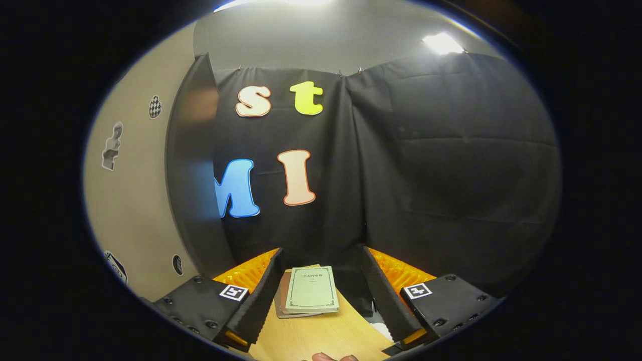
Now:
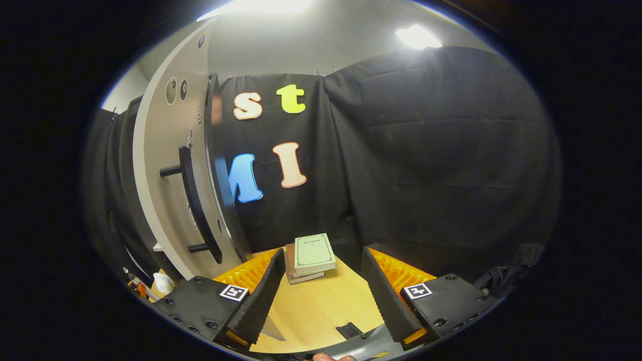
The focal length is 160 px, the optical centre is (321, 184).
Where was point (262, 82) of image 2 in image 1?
[274, 76]
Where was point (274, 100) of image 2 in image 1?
[286, 97]
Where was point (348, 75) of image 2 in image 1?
[377, 76]
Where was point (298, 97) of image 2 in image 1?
[315, 96]
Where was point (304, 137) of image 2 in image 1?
[317, 145]
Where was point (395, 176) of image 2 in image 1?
[425, 205]
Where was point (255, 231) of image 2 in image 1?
[246, 253]
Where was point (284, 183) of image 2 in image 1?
[287, 200]
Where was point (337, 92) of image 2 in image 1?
[362, 94]
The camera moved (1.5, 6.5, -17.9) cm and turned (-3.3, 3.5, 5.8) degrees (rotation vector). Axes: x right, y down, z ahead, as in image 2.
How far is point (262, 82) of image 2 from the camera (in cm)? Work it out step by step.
Same point in image 1: (274, 76)
Lens distortion: too large to triangulate
Depth by eye ≈ 82.8 cm
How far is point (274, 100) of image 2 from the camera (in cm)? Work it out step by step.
Same point in image 1: (286, 97)
Lens distortion: too large to triangulate
Depth by eye ≈ 88.0 cm
